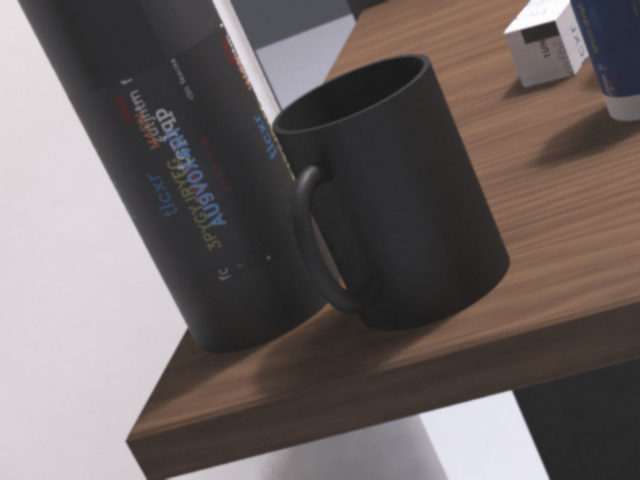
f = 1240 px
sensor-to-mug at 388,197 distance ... 56.4 centimeters
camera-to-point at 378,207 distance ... 56.6 centimeters
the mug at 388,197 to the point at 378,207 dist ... 0.7 centimeters
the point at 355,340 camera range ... 60.6 centimeters
